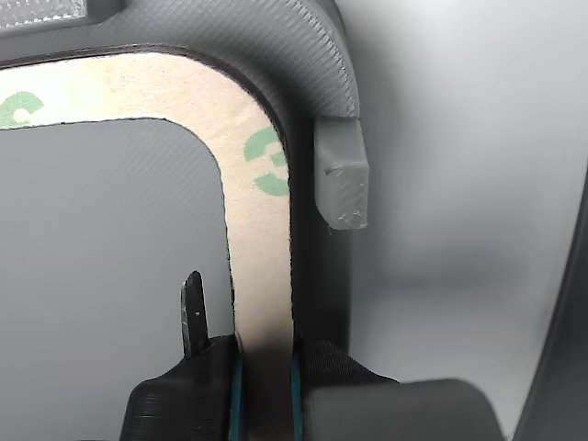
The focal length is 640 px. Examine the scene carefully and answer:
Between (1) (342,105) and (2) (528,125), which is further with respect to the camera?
(2) (528,125)

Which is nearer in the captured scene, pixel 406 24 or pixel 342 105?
pixel 342 105

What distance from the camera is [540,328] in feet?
0.693

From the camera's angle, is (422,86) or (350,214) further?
(422,86)

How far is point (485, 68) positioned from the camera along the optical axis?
163mm

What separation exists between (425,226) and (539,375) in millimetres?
85

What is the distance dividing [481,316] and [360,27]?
10.6cm

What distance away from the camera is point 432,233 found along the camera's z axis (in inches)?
7.49

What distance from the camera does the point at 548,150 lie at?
0.175 m

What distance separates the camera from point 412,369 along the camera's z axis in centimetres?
22.0

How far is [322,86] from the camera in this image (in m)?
0.113

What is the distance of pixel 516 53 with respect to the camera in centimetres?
16.0

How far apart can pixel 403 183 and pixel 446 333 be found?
61 mm

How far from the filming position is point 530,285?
20.1cm

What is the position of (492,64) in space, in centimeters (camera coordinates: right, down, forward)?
(5.2, -4.7, 16.2)

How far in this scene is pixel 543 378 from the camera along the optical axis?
221 mm

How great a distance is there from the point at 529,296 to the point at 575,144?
0.057 m

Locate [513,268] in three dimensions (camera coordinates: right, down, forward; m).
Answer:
(0.068, 0.011, 0.197)

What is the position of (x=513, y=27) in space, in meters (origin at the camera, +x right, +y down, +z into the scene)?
(0.057, -0.057, 0.156)

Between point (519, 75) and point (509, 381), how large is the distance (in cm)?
11.9
